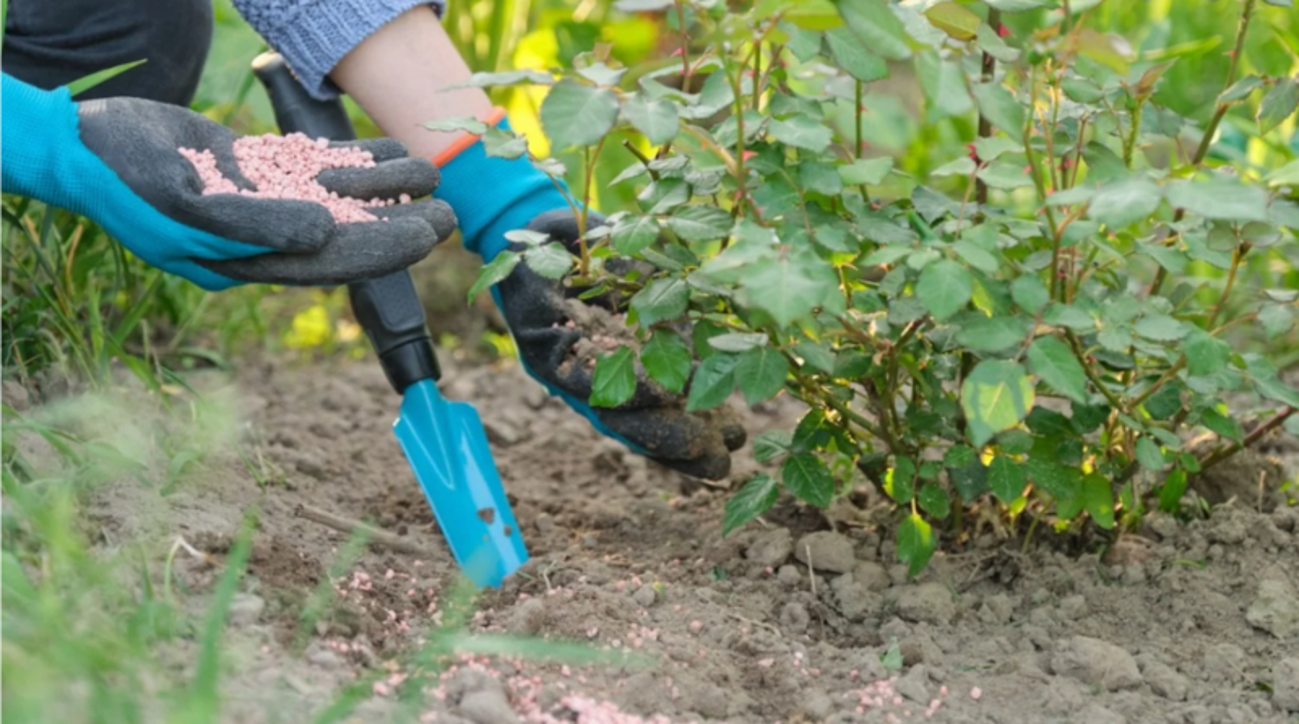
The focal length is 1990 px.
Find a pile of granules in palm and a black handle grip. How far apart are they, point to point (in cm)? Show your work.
Pile of granules in palm: pixel (289, 172), depth ≈ 95.3 cm
Black handle grip: pixel (377, 294), depth ≈ 104.2 cm
Gap in the image plane ≈ 6.3 cm
Depth gap = 104.2 − 95.3 = 8.9 cm
Distance = √(gap in the image plane² + depth gap²) = √(6.3² + 8.9²) = 10.9 cm
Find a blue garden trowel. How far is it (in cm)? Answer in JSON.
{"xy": [414, 375], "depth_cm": 105.1}
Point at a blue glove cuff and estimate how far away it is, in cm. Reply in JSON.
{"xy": [496, 197], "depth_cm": 103.6}
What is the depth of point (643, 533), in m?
1.030
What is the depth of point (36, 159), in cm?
91.6
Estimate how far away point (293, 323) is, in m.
1.364
